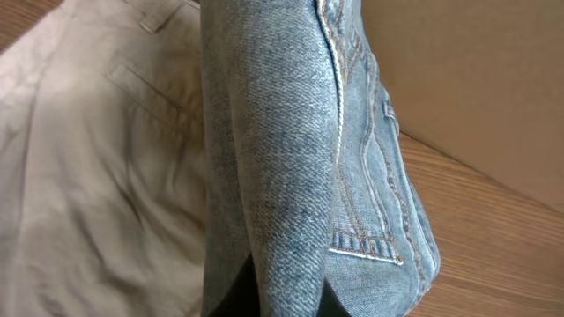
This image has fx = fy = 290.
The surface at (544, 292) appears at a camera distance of 453 millimetres.
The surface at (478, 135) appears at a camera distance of 344 millimetres.
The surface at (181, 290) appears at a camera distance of 200 millimetres.
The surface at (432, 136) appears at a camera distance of 377 millimetres.
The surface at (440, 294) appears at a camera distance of 358 millimetres.
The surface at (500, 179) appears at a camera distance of 443 millimetres.
